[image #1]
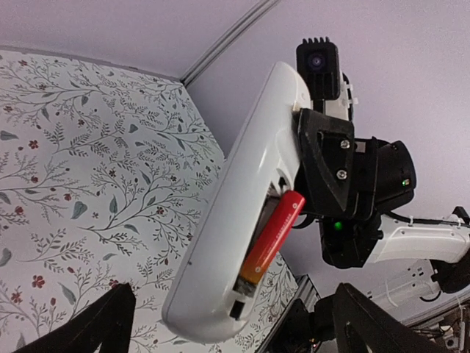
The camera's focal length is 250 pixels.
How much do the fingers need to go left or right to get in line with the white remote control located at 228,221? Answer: Left by 2 mm.
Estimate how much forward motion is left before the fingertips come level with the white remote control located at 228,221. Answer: 8 mm.
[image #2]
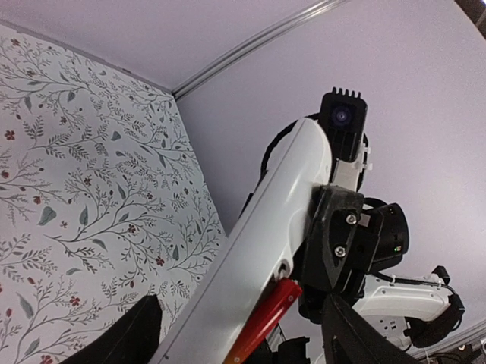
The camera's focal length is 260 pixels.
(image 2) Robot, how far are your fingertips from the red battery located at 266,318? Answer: 12 mm.
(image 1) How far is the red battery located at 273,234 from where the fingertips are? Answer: 33 mm.
